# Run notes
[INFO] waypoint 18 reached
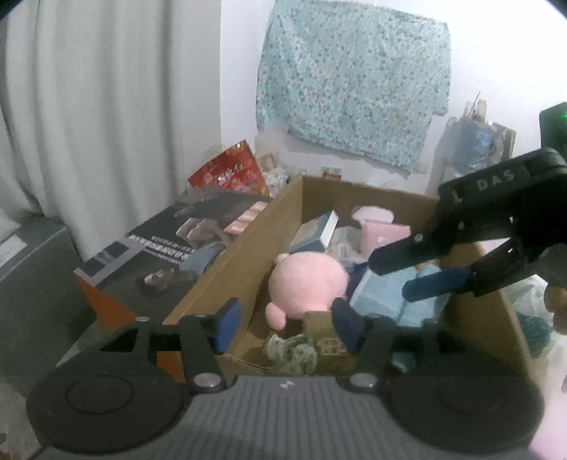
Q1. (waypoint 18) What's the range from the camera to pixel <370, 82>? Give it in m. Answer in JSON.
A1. {"estimate_m": 1.49}

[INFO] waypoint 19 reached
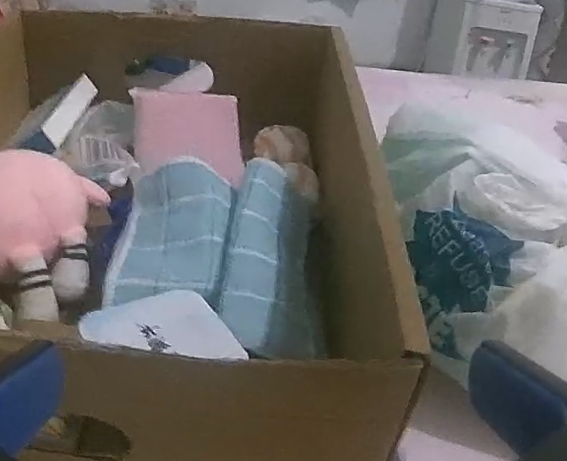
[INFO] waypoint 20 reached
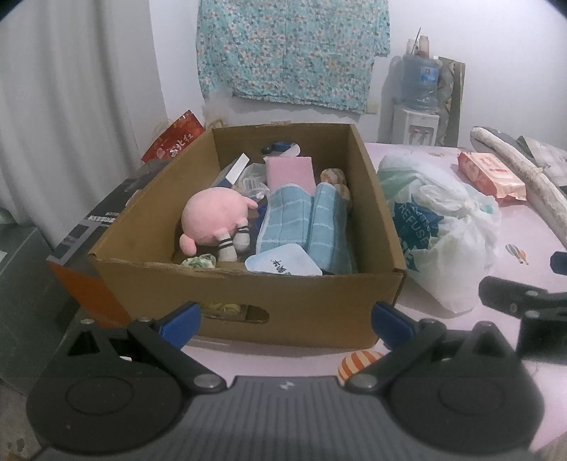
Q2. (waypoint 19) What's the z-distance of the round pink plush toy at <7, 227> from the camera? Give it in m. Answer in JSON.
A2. {"estimate_m": 0.31}

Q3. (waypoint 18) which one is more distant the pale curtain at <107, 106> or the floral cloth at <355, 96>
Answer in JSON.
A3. {"estimate": "floral cloth"}

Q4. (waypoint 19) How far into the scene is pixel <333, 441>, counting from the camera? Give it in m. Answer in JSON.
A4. {"estimate_m": 0.21}

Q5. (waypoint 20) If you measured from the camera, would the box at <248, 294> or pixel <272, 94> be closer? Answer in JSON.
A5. {"estimate": "box at <248, 294>"}

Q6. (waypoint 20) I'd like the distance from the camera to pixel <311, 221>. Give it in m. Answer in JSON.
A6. {"estimate_m": 0.29}

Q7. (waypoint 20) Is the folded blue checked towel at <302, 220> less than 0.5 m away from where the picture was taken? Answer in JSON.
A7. {"estimate": true}

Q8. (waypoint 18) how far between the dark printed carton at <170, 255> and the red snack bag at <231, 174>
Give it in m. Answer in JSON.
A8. {"estimate_m": 0.99}

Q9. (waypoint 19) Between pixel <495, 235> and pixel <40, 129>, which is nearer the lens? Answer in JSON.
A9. {"estimate": "pixel <495, 235>"}

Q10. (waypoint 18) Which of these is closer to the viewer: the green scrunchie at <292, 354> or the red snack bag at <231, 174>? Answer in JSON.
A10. {"estimate": "green scrunchie"}

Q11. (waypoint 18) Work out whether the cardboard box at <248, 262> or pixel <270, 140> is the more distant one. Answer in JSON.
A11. {"estimate": "pixel <270, 140>"}

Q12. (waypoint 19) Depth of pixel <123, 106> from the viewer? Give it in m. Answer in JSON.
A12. {"estimate_m": 0.42}

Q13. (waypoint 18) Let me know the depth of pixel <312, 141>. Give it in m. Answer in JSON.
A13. {"estimate_m": 1.79}

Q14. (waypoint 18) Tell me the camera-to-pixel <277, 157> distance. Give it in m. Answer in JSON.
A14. {"estimate_m": 1.92}

